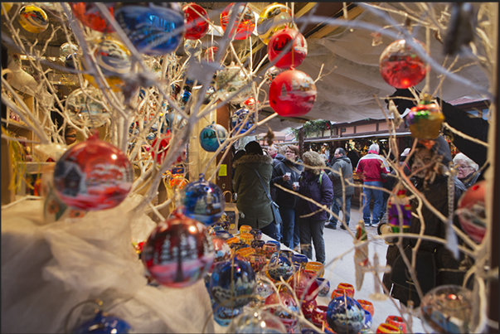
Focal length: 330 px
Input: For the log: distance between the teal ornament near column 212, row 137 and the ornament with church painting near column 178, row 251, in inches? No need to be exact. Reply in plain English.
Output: Looks like 18 inches.
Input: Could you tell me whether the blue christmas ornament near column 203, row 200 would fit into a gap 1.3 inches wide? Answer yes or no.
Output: no
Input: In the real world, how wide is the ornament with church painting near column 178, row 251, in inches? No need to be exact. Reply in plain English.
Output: Just about 3 inches.
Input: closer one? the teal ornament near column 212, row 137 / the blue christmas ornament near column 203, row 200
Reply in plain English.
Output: Going with the blue christmas ornament.
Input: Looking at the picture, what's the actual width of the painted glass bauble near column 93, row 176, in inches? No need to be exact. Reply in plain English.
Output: 3 inches or so.
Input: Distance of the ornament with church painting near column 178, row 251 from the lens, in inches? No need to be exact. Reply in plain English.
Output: It's 15 inches away.
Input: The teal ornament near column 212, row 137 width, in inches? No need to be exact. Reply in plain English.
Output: Around 3 inches across.
